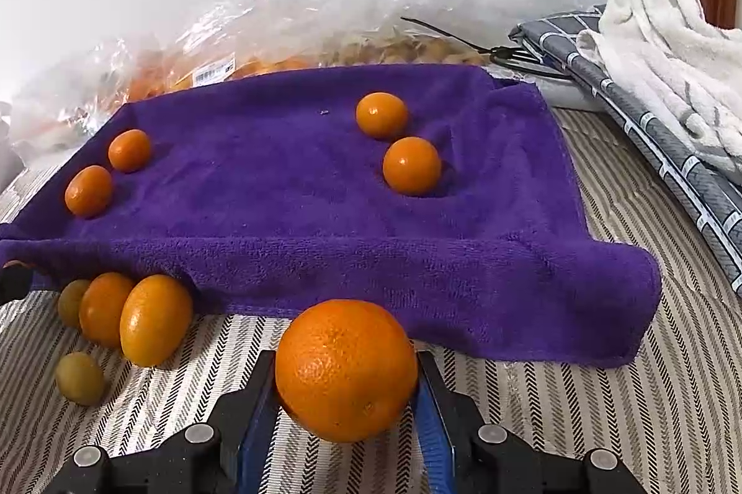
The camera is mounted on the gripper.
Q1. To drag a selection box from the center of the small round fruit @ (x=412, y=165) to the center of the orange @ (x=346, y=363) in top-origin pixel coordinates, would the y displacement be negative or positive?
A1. positive

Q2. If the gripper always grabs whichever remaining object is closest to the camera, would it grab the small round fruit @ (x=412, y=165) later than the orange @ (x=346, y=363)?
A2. yes

